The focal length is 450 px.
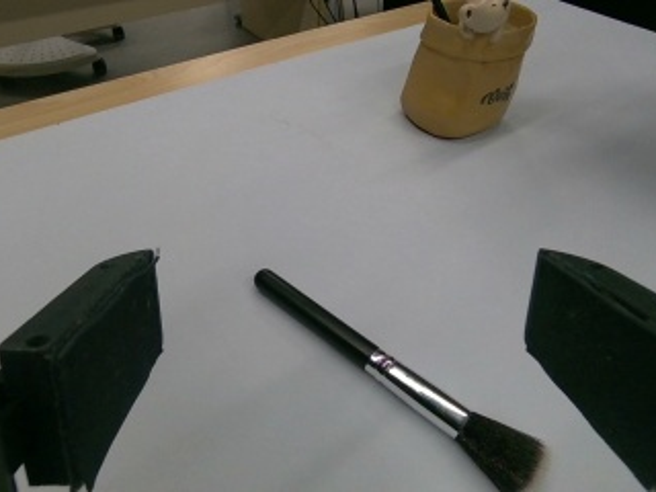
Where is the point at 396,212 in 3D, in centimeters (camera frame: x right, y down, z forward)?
(4.2, -2.1, 28.1)

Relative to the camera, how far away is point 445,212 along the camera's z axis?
284mm

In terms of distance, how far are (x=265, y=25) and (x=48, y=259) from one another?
191.6 cm

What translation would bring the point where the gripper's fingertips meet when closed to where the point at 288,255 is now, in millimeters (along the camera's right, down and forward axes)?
(-25, -2, 137)

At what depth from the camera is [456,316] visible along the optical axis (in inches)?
8.98

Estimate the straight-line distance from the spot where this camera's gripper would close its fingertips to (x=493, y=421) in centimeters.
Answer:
11.0

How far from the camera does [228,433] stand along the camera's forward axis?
0.590ft

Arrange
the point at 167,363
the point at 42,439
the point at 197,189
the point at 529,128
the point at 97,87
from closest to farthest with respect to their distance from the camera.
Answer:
the point at 42,439 → the point at 167,363 → the point at 197,189 → the point at 529,128 → the point at 97,87

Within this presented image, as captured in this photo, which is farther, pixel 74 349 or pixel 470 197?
pixel 470 197

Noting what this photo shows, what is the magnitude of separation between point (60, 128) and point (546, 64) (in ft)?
1.450

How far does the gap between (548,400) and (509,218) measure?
0.393 ft

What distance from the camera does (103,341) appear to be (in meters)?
0.069

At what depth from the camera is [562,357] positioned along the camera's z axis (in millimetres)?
88

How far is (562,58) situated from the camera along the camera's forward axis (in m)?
0.456

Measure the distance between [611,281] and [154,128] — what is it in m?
0.329

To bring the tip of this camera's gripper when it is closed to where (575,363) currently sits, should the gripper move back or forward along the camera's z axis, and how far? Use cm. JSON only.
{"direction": "back", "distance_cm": 2.9}

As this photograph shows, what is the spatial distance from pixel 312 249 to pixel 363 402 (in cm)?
9.4

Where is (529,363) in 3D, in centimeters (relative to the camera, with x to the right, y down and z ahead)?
(9.3, 5.4, 21.1)

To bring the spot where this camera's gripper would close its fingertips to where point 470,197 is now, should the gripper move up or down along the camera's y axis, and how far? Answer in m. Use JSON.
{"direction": "up", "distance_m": 0.039}

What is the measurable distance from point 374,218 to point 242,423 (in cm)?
14.5

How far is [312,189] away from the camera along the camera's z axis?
292 millimetres

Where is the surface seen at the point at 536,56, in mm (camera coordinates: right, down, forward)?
(207, -190, 456)

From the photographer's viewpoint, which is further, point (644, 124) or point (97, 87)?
point (97, 87)

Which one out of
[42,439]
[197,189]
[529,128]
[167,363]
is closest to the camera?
[42,439]

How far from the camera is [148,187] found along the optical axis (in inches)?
11.26

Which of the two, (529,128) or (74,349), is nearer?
(74,349)

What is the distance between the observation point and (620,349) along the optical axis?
0.074 metres
